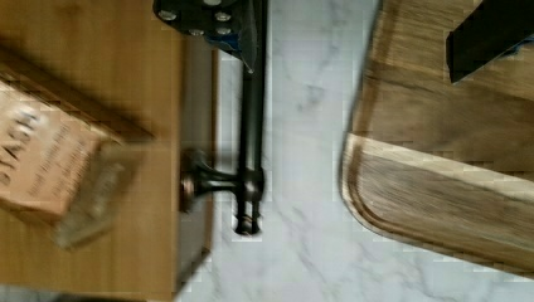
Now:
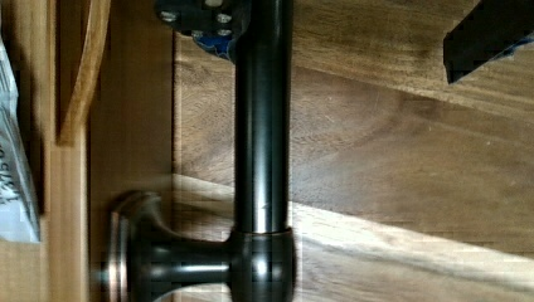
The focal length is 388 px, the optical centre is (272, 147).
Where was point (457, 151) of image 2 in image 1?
out of view
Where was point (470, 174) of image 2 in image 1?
out of view
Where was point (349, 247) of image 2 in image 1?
[520, 196]
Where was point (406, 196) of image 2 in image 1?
out of view
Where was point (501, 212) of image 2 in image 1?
out of view
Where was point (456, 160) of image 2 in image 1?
out of view
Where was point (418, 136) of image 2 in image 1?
out of view
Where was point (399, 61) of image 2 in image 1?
out of view
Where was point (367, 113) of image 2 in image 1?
out of view
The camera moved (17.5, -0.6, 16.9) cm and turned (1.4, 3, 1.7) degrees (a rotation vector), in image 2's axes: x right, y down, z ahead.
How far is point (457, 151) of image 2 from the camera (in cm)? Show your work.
Match in image 1: out of view, so can't triangulate
Depth ≈ 20.8 cm
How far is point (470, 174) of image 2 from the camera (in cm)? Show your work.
Match in image 1: out of view, so can't triangulate
Depth ≈ 20.8 cm
